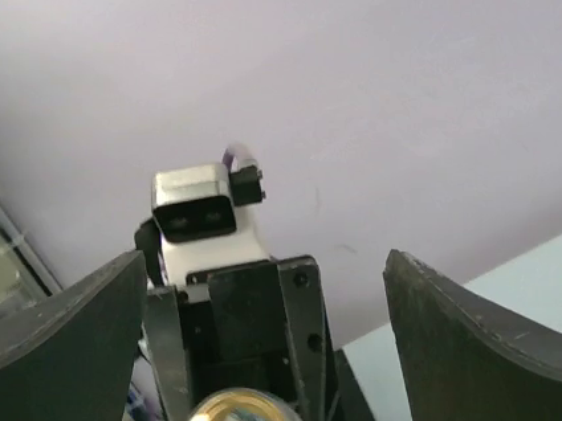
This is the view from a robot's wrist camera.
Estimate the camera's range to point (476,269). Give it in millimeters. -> 866mm
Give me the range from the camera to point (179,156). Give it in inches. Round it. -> 29in
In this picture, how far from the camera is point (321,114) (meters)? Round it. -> 0.75m
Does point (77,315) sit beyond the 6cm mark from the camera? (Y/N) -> Y
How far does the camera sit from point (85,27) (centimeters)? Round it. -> 66cm
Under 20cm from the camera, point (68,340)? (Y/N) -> Y
